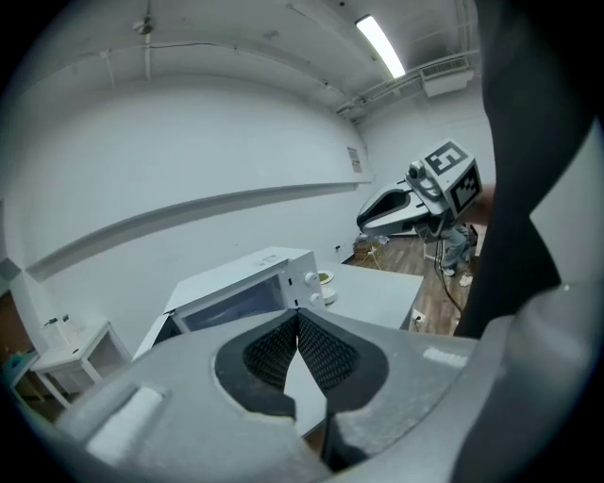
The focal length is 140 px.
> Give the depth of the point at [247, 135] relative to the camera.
~4.2ft
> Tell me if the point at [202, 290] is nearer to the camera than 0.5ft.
no
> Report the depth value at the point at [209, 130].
~3.4ft
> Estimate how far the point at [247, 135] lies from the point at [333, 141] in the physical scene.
~5.4ft
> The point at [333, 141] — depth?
~7.3ft
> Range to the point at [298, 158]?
~5.7ft
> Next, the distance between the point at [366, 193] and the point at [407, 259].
~6.0ft
